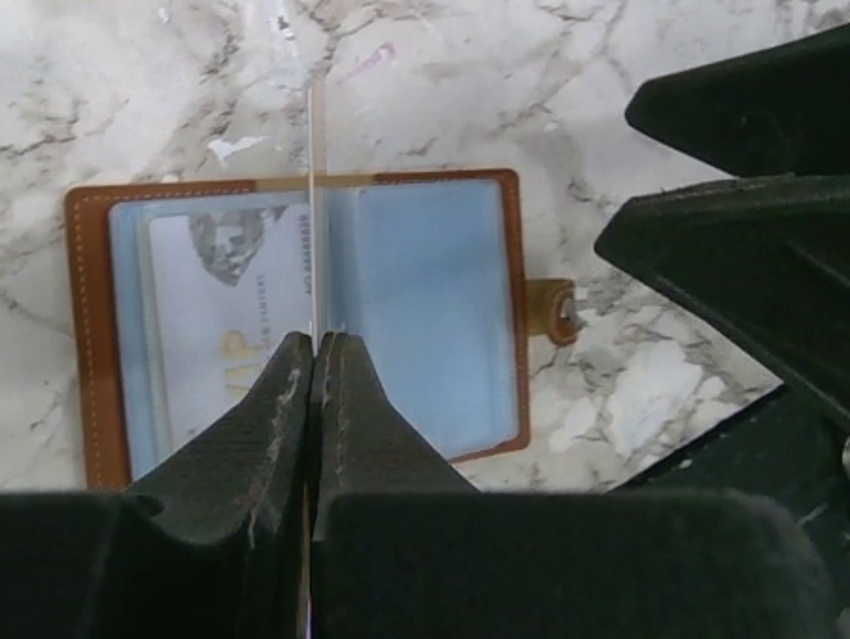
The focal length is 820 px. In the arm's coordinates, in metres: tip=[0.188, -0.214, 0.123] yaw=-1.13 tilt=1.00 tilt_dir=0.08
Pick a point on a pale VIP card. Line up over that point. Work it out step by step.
Pale VIP card: at (231, 258)
Spot straight below the gripper: (172, 323)
Error right in the picture ≈ 0.018 m
Error up in the picture ≈ 0.019 m
Picture right, in the arm's axes = (cos(yaw), sin(yaw)) = (cos(-1.13), sin(-1.13)) = (0.427, -0.904)
Picture up, in the arm's axes = (-sin(yaw), cos(yaw)) = (0.904, 0.427)
Move = error right * picture right + error up * picture up = 0.018 * (0.427, -0.904) + 0.019 * (0.904, 0.427) = (0.025, -0.008) m
Target = tip + move = (0.188, -0.214) + (0.025, -0.008) = (0.213, -0.222) m
Length of the move = sqrt(0.025^2 + (-0.008)^2) = 0.026 m
Already lined up (within 0.02 m)? 0.026 >= 0.02, so no
